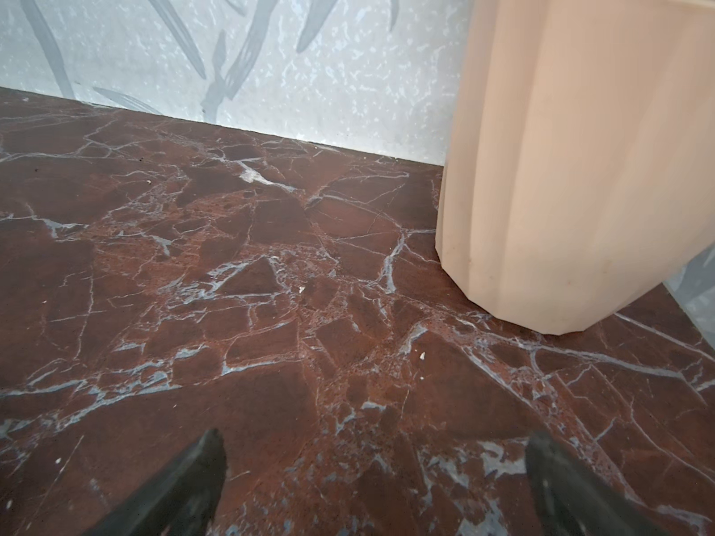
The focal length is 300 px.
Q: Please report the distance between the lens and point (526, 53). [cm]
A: 13.2
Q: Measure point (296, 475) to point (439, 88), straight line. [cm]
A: 40.8
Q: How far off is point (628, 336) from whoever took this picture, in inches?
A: 9.3
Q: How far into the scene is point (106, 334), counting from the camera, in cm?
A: 19.9
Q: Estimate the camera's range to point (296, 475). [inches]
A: 6.1
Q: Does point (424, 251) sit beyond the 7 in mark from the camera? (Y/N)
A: Y
